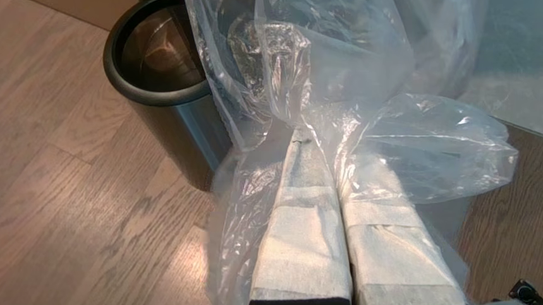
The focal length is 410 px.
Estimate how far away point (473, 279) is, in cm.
67.1
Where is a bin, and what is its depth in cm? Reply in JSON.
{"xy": [152, 62], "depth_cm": 61.3}
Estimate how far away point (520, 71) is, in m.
0.846
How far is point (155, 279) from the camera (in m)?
0.721
